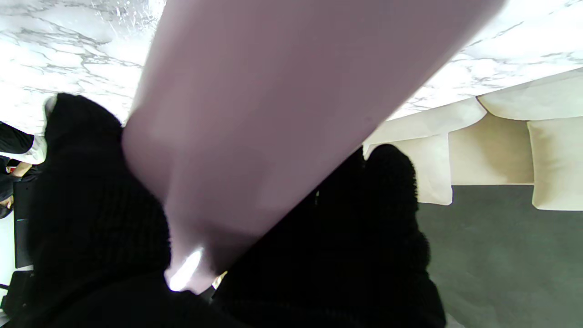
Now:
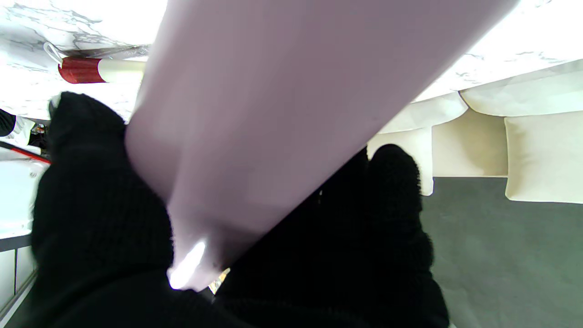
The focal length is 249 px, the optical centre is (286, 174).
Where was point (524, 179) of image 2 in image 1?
[552, 187]
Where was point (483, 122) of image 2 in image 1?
[503, 127]
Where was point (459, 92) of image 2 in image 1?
[477, 97]
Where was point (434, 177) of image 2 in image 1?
[453, 186]
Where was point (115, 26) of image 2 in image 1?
[122, 46]
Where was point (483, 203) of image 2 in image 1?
[508, 213]
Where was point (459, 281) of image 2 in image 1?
[485, 296]
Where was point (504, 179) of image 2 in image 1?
[530, 187]
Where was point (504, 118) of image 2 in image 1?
[527, 122]
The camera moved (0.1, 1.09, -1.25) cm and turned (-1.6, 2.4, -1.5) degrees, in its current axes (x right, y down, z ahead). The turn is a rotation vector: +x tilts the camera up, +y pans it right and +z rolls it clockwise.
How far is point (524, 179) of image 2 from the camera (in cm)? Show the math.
Match in image 1: (552, 187)
Lens distortion: too large to triangulate
Estimated depth ≈ 42.1 cm
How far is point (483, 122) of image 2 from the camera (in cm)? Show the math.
Match in image 1: (503, 127)
Lens distortion: small
Without the rotation = (503, 127) rotated by (1.6, -2.4, 1.5) degrees = (488, 127)
Disparity in x = 488 − 483 = 5 px, too small to triangulate
Estimated depth ≈ 47.1 cm
